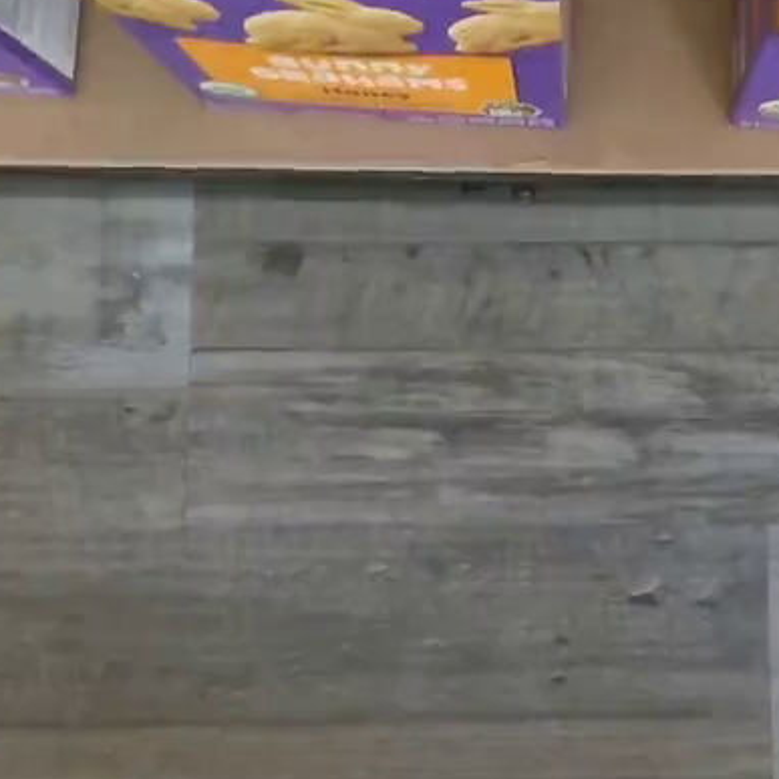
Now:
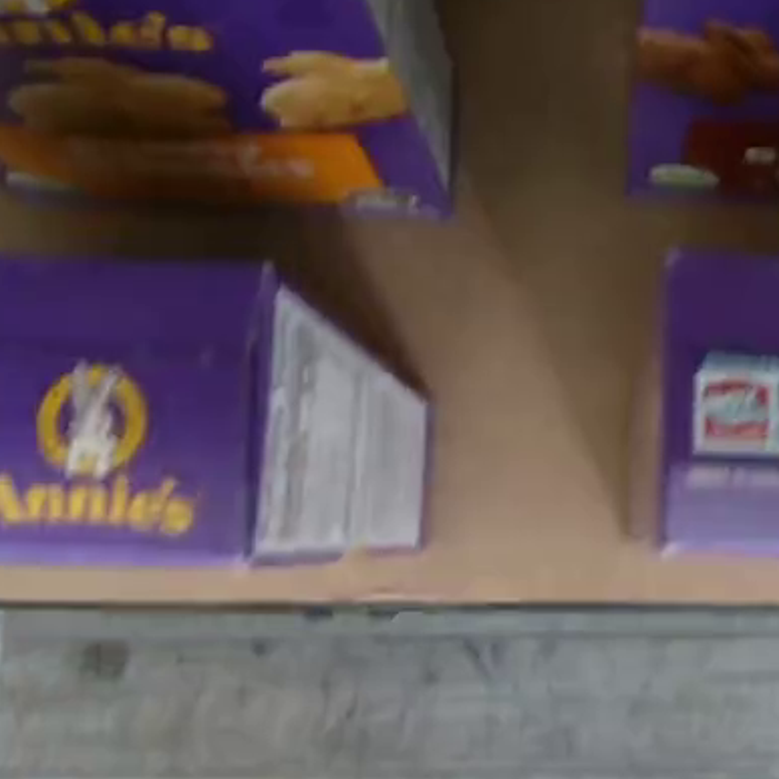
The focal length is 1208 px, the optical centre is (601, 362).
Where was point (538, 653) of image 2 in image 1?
[641, 257]
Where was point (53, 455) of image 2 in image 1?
out of view
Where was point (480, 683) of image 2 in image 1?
[593, 280]
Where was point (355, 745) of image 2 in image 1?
[491, 328]
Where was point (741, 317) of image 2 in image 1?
out of view
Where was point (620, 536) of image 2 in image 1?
[723, 119]
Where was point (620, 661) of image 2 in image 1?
[709, 263]
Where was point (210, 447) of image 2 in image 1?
out of view
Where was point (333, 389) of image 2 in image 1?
out of view
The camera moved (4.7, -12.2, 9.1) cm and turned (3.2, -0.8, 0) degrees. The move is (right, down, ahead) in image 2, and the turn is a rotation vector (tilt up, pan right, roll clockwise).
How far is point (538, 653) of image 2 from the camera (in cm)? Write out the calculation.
Same point in image 1: (641, 257)
Lens distortion: small
Without the rotation = (641, 257) rotated by (-3.2, 0.8, 0) degrees = (658, 325)
Parallax in y = 325 - 653 = -328 px
Pixels from centre = 325 - 362 = -37 px
Depth = (focal length · move down - pixels from centre · move ahead) / parallax = (1208 · (-12.2) - (-37) · 9.1) / (-328) = (-14737.6 - (-336.7)) / (-328) = -14400.9 / (-328) = 43.9 cm
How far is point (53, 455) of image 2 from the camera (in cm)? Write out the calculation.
Same point in image 1: out of view, so can't triangulate
Depth by eye ≈ 18.2 cm
